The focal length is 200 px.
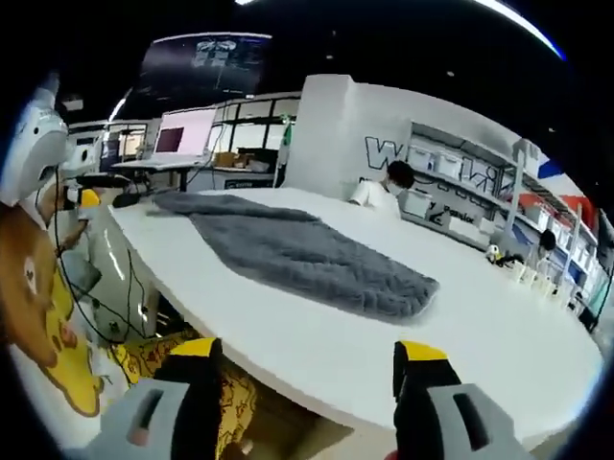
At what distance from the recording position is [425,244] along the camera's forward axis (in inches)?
26.47

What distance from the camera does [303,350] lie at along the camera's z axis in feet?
0.56

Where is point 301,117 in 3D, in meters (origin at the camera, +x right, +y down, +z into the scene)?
(-0.135, -2.226, 3.017)

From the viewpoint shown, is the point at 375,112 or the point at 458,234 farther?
the point at 375,112

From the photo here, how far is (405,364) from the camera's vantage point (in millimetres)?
74

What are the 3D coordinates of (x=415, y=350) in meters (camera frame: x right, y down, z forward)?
(0.054, 0.054, 0.082)

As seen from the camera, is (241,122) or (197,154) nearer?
(197,154)

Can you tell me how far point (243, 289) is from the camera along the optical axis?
0.24m

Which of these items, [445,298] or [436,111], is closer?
[445,298]

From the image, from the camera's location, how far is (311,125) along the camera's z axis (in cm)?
301.0

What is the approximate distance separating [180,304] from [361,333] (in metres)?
0.21

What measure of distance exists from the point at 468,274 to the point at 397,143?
314.7cm

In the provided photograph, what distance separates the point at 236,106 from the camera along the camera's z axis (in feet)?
12.72

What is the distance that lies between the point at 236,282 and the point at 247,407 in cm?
32.5

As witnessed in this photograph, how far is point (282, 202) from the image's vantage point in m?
0.82

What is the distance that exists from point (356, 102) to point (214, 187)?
9.033ft

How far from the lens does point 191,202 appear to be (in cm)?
44.7

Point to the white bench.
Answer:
(499, 335)
